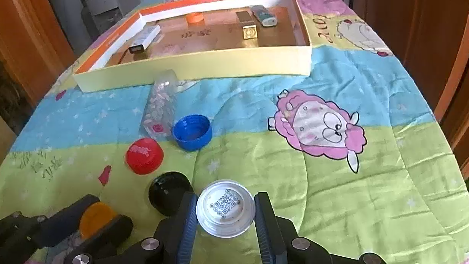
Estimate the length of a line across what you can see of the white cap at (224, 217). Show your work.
Physical size ≈ 2.9 cm
Opposite edges: (223, 238), (228, 181)
Apparent size = √((228 - 223)² + (238 - 181)²) = 57 px
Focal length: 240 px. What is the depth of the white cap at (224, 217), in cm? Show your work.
Depth = focal length × physical size / apparent size = 240 × 2.9 / 57 = 12.2 cm
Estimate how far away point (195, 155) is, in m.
0.180
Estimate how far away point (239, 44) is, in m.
0.281
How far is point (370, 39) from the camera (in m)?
0.262
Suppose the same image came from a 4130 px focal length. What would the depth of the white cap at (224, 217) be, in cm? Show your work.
Depth = focal length × physical size / apparent size = 4130 × 2.9 / 57 = 210.1 cm
